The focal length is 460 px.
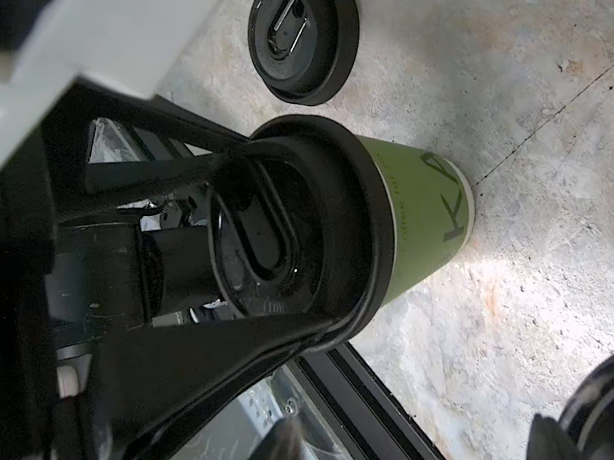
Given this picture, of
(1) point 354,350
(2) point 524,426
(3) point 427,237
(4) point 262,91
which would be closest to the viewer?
(3) point 427,237

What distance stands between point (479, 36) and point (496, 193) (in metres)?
0.082

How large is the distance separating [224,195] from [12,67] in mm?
116

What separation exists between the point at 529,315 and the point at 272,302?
0.450 feet

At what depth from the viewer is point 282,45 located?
320mm

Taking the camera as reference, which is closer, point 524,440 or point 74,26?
point 74,26

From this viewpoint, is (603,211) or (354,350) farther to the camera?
(354,350)

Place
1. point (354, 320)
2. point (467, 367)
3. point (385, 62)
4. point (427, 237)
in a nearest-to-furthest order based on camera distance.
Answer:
point (354, 320)
point (427, 237)
point (467, 367)
point (385, 62)

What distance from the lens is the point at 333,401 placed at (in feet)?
1.148

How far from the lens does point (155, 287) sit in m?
0.376

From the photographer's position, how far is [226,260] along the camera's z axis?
204 millimetres

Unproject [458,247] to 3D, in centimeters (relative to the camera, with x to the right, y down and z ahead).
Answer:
(8.0, 0.9, 23.4)

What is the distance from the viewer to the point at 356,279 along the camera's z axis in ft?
0.547

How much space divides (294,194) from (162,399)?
0.078 m

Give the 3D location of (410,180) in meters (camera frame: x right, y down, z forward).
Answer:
(0.045, -0.020, 0.193)

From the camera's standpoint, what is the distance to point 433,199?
0.202 m

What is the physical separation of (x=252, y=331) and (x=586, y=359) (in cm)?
16.8

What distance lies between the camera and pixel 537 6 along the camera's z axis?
20.9cm

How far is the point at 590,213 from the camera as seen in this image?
0.201 m

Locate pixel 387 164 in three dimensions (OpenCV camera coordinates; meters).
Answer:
(0.033, -0.025, 0.183)

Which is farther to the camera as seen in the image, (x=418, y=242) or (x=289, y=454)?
(x=418, y=242)

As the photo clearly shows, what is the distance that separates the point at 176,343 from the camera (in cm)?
12.8

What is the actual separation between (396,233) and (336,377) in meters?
0.195
